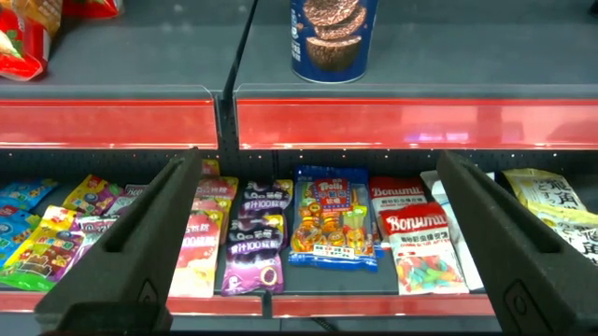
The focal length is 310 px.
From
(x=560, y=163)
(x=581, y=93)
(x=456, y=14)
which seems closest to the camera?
(x=581, y=93)

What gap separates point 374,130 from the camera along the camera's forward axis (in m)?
0.29

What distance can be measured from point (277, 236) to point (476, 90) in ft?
1.38

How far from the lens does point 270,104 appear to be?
0.28 meters

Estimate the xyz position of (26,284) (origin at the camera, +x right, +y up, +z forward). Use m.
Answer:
(-0.477, -0.196, 0.530)

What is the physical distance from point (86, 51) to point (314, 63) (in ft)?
0.84

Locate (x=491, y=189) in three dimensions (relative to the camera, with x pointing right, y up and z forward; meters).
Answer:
(0.064, -0.006, 0.100)

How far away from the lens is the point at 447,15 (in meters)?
0.36

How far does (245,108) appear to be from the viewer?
0.910ft

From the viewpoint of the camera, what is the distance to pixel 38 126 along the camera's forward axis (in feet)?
0.98

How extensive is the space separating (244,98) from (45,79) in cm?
20.3

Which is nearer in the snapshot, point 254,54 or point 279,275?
point 254,54

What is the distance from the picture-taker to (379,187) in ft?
2.20

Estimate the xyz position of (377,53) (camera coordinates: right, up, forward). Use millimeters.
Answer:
(80, 120, 305)

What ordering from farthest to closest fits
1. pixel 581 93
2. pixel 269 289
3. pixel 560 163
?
pixel 560 163 → pixel 269 289 → pixel 581 93

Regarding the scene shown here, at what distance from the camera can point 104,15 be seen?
1.296 feet

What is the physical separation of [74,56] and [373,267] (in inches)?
20.69

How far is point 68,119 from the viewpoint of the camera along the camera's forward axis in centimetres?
29.6

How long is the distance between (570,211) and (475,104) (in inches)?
22.44

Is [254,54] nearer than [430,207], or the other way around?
[254,54]

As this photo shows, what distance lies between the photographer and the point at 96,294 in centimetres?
6.6

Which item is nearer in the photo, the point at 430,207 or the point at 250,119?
the point at 250,119

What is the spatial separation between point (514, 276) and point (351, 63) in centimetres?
22.2
